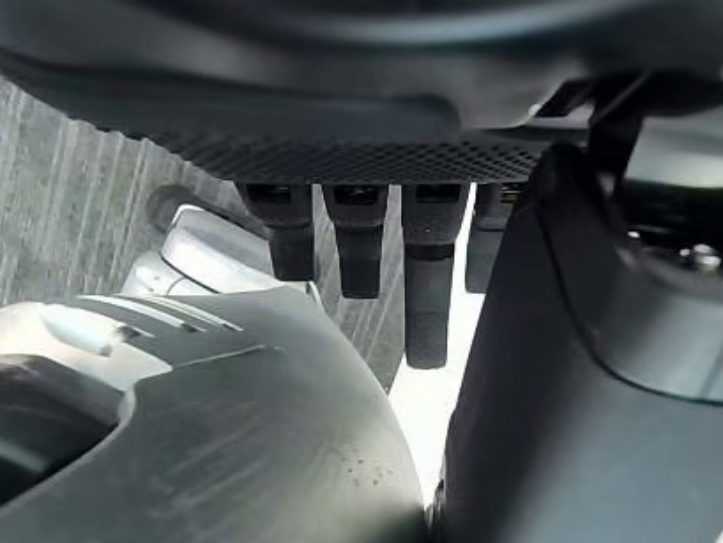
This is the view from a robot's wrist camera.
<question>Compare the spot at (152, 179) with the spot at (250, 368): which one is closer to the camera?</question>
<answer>spot at (250, 368)</answer>
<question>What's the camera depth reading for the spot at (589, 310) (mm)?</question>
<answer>55</answer>
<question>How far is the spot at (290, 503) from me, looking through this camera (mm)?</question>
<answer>73</answer>
